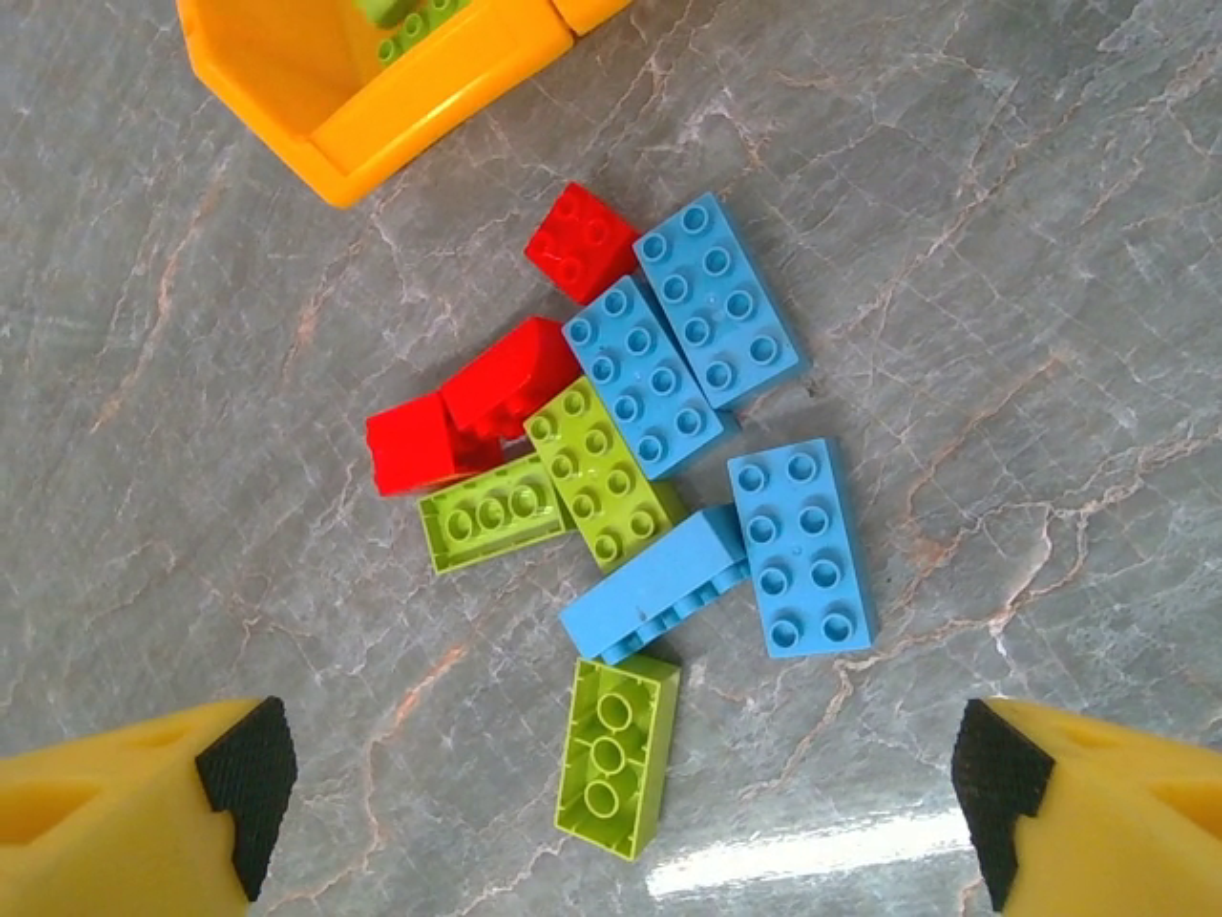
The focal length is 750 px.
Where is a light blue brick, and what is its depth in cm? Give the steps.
Location: (621, 342)
Opposite edges: (595, 302), (696, 456)
Span in pixels = √((696 − 595)² + (456 − 302)²) = 184 px
True span ≈ 6.4 cm
Distance from the camera = focal length × true span / span in pixels = 750 × 6.4 / 184 = 26.1 cm
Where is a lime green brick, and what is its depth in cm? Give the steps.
Location: (621, 715)
Opposite edges: (603, 847), (630, 658)
Span in pixels = √((630 − 603)² + (847 − 658)²) = 191 px
True span ≈ 6.6 cm
Distance from the camera = focal length × true span / span in pixels = 750 × 6.6 / 191 = 25.9 cm
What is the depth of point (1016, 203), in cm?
21.7
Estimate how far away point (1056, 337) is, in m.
0.21
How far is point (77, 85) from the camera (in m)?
0.44
